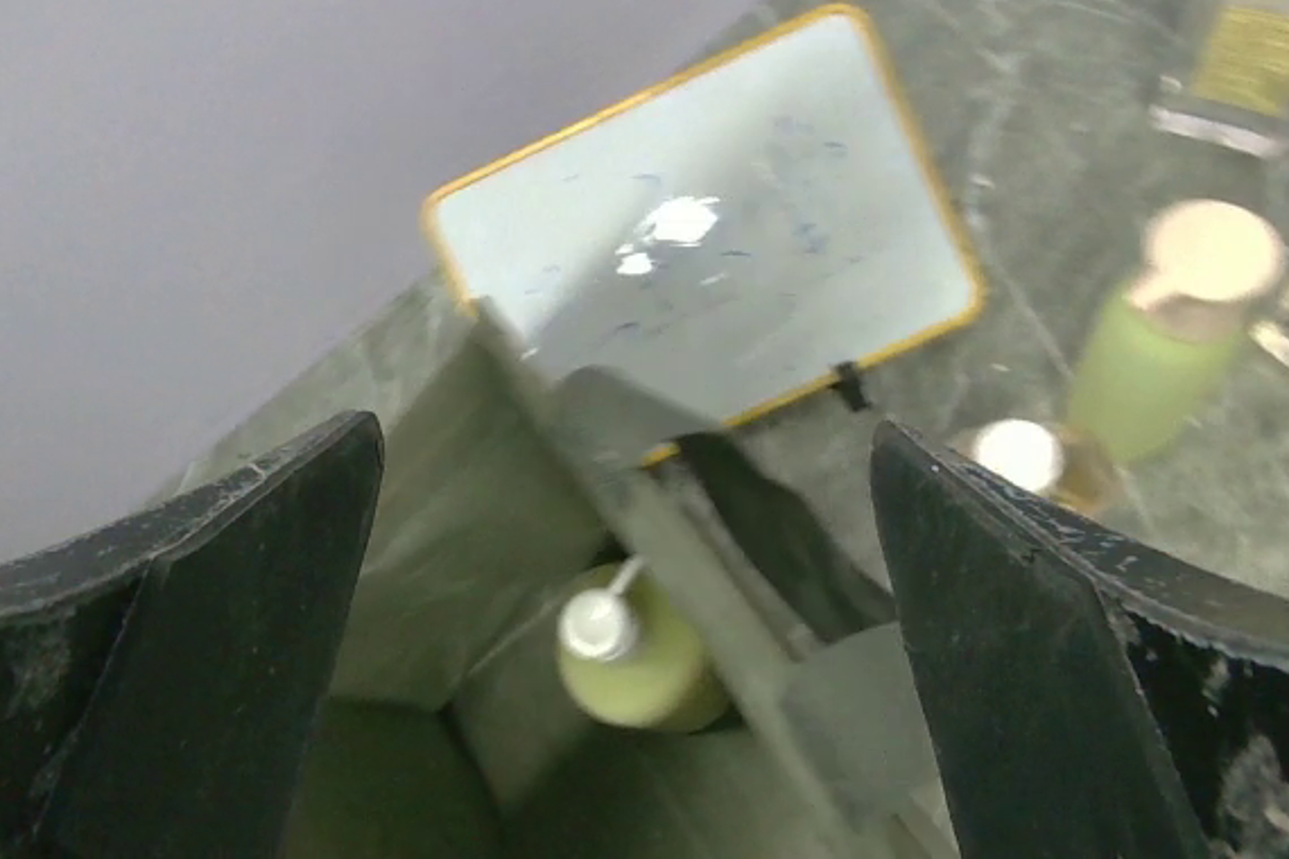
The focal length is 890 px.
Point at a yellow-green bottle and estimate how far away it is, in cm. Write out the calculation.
Position in the image: (1168, 333)
Opposite edges: (1112, 296), (1230, 363)
Apparent size = sqrt((1230 - 1112)^2 + (363 - 296)^2) = 136 px
Physical size ≈ 6.0 cm
Distance from the camera = focal length * physical size / apparent size = 890 * 6.0 / 136 = 39.3 cm
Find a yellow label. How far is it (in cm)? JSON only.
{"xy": [1258, 50], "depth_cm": 49.8}
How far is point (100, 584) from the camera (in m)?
0.08
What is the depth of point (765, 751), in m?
0.49
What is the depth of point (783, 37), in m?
0.54
